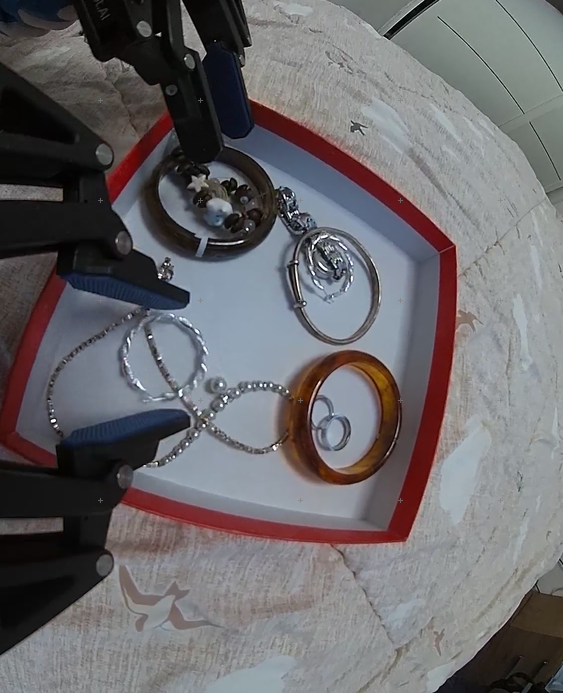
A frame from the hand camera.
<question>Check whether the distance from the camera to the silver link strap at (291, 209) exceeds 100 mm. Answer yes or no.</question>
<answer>yes</answer>
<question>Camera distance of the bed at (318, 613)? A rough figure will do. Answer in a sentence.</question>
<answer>The camera sees the bed at (318, 613) at a depth of 134 mm.</answer>
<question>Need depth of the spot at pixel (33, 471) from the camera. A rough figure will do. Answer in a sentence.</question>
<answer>From the viewpoint of this photo, the spot at pixel (33, 471) is 43 mm away.</answer>
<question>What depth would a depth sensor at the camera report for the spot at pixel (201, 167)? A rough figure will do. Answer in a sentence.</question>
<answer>The spot at pixel (201, 167) has a depth from the camera of 141 mm.</answer>
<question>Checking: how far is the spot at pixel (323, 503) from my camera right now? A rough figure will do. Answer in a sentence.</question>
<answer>The range from the camera to the spot at pixel (323, 503) is 155 mm.</answer>
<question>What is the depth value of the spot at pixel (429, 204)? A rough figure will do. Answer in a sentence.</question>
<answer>The distance between the lens and the spot at pixel (429, 204) is 253 mm.</answer>
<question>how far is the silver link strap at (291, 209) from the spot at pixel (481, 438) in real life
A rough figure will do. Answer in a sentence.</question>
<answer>The distance of the spot at pixel (481, 438) from the silver link strap at (291, 209) is about 257 mm.</answer>
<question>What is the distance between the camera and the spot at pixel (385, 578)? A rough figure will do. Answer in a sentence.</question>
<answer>Relative to the camera, the spot at pixel (385, 578) sits at a depth of 165 mm.</answer>
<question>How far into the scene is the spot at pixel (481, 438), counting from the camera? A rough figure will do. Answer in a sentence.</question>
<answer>From the viewpoint of this photo, the spot at pixel (481, 438) is 236 mm away.</answer>
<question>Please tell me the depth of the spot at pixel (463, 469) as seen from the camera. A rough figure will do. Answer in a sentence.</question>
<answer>The z-distance from the camera to the spot at pixel (463, 469) is 215 mm.</answer>
